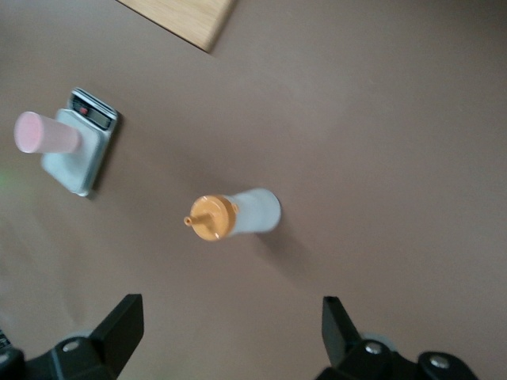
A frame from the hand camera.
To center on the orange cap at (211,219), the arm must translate left.
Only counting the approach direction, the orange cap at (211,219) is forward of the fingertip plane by 19.5 centimetres.
